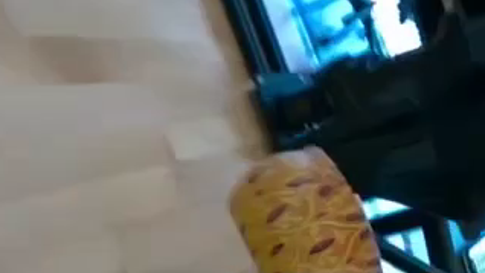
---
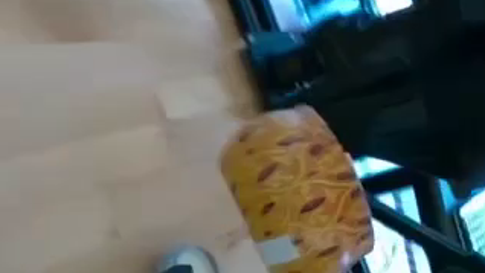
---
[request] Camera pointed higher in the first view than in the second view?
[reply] Yes.
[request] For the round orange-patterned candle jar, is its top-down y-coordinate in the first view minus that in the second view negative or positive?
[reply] Positive.
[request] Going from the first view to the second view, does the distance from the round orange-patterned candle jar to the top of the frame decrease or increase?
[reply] Decrease.
